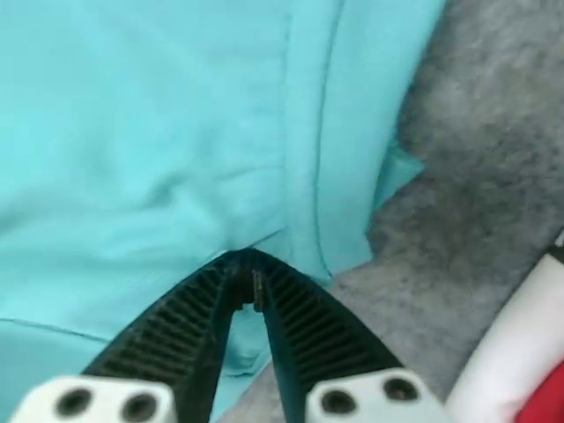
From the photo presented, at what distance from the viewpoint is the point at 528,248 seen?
111 millimetres

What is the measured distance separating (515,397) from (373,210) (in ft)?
0.232

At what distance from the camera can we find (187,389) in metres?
0.079

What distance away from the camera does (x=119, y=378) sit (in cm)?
8.0

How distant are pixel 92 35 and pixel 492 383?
0.470ft

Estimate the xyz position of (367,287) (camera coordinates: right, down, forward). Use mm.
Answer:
(27, 24, 121)

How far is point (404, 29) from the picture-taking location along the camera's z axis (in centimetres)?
8.3

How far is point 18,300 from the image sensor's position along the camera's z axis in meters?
0.128

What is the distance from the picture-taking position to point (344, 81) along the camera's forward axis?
0.091 m

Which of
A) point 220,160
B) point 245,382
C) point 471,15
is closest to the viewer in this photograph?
point 471,15

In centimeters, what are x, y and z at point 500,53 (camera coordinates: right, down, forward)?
(4.8, -3.3, 8.7)

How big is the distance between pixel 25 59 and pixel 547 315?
0.482 ft

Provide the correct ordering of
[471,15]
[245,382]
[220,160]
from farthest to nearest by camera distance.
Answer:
[245,382], [220,160], [471,15]

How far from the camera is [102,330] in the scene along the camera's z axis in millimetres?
131

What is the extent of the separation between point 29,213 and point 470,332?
0.139 metres

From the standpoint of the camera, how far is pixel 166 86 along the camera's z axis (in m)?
0.097

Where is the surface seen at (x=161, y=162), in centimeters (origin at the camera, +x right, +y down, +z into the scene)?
(-3.1, -1.2, 10.8)

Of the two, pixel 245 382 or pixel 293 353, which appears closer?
pixel 293 353

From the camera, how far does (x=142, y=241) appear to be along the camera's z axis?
0.390 feet

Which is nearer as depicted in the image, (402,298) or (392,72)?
(392,72)

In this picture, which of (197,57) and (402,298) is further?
(402,298)

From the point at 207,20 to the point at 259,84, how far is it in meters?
0.017

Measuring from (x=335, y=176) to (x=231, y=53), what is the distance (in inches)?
1.52
